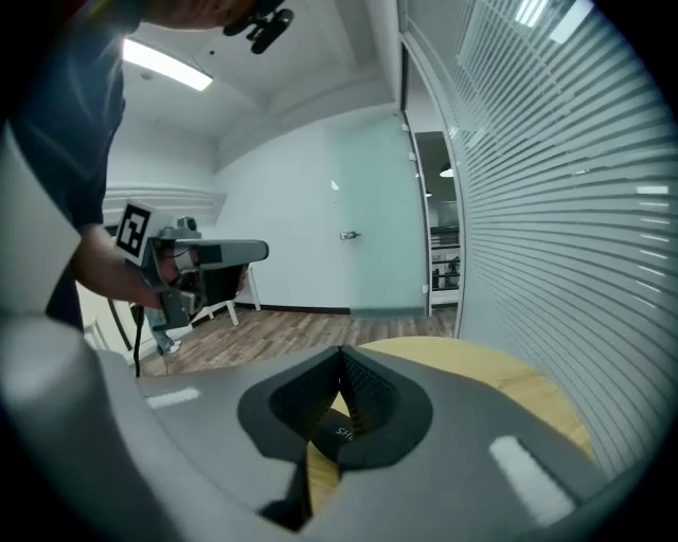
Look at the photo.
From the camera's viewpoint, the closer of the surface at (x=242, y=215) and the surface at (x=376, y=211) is the surface at (x=376, y=211).
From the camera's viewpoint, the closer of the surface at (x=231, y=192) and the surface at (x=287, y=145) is the surface at (x=287, y=145).
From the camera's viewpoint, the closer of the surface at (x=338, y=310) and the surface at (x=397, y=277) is the surface at (x=397, y=277).
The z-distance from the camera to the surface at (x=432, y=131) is 1.35 metres.
